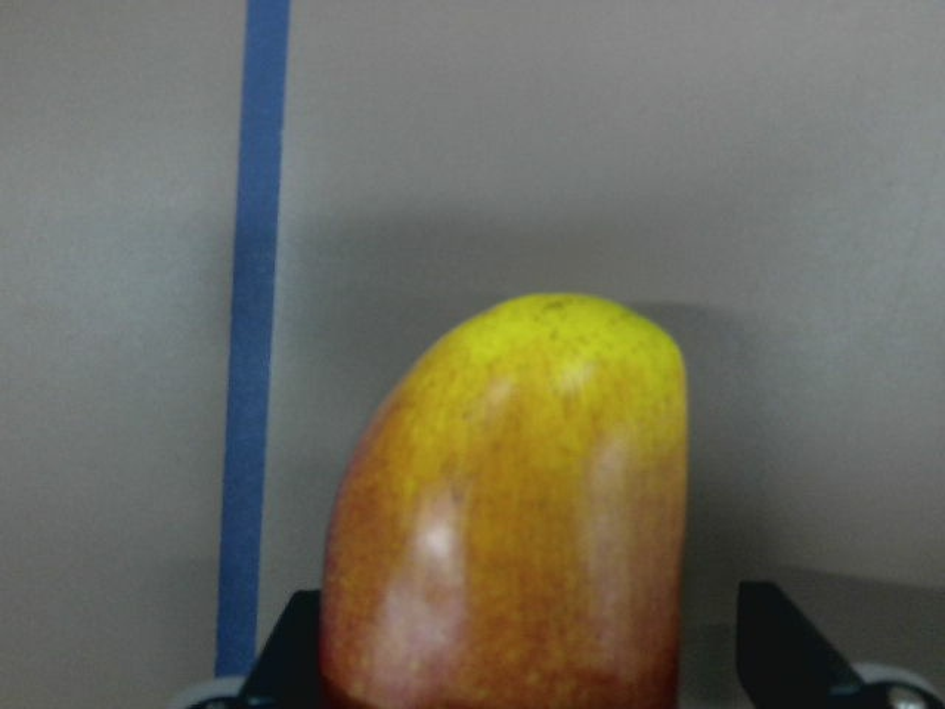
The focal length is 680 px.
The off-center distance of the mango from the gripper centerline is 0.6 centimeters to the left.
